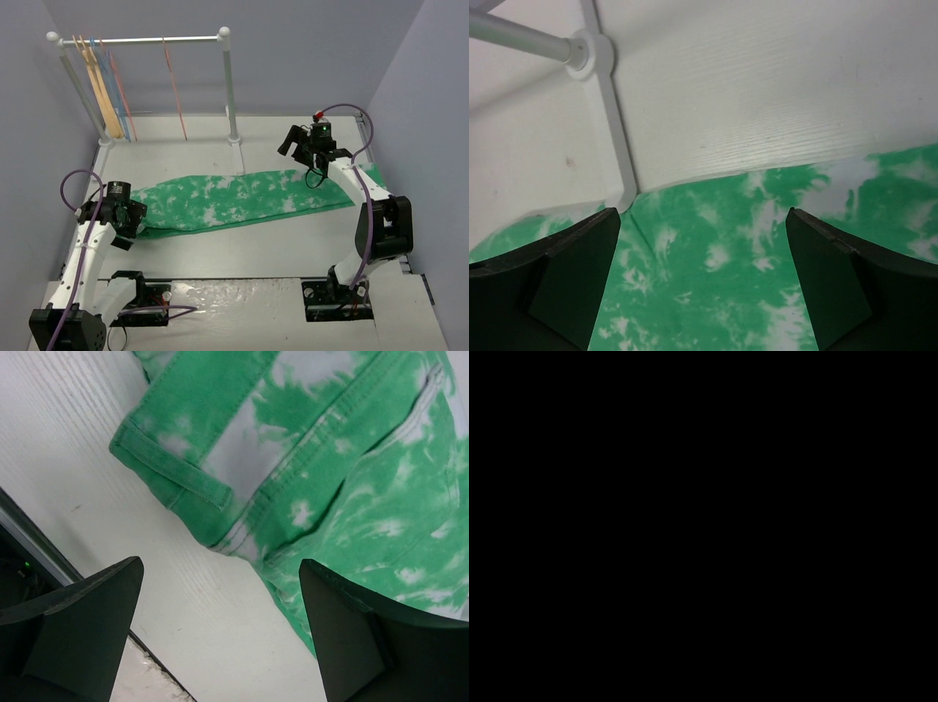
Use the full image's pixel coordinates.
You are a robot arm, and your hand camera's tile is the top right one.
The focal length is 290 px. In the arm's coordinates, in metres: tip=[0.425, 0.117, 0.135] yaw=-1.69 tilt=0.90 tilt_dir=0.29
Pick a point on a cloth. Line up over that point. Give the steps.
Cloth: at (726, 278)
Going straight down, the gripper lands at: (765, 189)
Error right in the image ≈ -0.039 m
Error up in the image ≈ -0.088 m
Image right, in the arm's axes = (cos(yaw), sin(yaw)) = (cos(-1.69), sin(-1.69)) = (-0.119, -0.993)
Image up, in the arm's axes = (-sin(yaw), cos(yaw)) = (0.993, -0.119)
Move = error right × image right + error up × image up = -0.039 × (-0.119, -0.993) + (-0.088) × (0.993, -0.119) = (-0.083, 0.049) m
Target = tip + move = (0.425, 0.117) + (-0.083, 0.049) = (0.342, 0.166) m
Length of the move = √((-0.083)² + 0.049²) = 0.096 m
Already lined up (within 0.02 m)? 0.096 ≥ 0.02, so no
